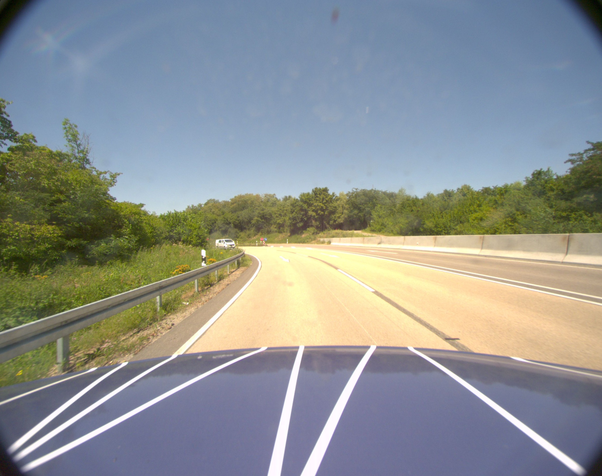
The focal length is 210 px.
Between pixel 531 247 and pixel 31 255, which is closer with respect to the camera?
pixel 31 255

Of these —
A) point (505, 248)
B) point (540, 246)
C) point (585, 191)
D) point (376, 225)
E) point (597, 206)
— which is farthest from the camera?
point (376, 225)

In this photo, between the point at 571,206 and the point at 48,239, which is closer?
the point at 48,239

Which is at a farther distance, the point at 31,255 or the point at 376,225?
the point at 376,225

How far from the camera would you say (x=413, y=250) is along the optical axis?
17.2 metres

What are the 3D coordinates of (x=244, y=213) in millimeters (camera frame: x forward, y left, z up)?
(76389, 20686, 9516)

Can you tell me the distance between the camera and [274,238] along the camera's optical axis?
65.0 meters

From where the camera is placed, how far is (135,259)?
1534 centimetres

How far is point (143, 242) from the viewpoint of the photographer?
18325mm

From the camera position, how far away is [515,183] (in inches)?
1498

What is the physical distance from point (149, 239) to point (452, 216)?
39.0 metres

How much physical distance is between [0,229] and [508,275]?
18.3 metres

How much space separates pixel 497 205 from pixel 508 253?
25198 mm

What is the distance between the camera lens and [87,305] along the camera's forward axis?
16.2 feet

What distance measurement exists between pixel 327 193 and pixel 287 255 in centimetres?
3627

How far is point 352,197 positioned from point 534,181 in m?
42.8

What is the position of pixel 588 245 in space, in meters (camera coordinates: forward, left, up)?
(7.62, -10.34, -0.18)

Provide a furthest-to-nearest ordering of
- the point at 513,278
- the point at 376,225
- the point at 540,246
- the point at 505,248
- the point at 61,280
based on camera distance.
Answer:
the point at 376,225 > the point at 505,248 > the point at 540,246 > the point at 61,280 > the point at 513,278

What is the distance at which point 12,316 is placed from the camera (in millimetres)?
3642

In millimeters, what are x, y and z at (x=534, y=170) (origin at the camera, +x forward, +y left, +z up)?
(29522, -32455, 9667)

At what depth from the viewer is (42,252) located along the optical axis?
8.11m

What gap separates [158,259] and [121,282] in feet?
25.6

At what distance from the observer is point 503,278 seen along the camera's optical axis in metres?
6.87
